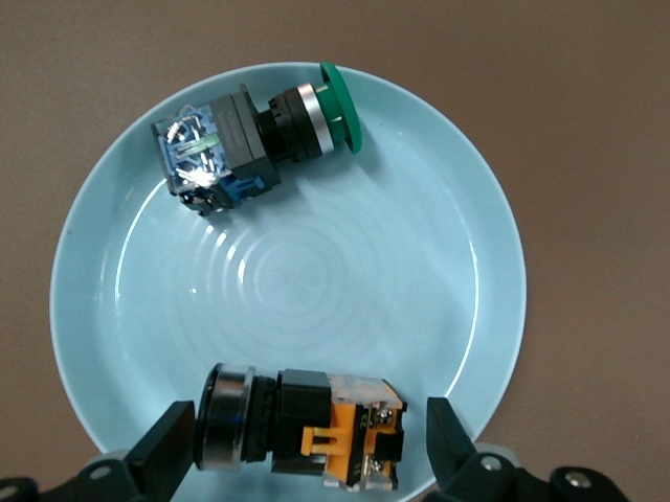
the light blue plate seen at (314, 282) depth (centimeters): 17.3
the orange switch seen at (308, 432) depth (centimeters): 12.5
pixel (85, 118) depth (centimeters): 19.4
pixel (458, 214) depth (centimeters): 17.5
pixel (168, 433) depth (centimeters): 12.8
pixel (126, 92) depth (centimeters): 19.6
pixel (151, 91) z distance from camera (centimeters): 19.6
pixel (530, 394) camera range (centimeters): 16.4
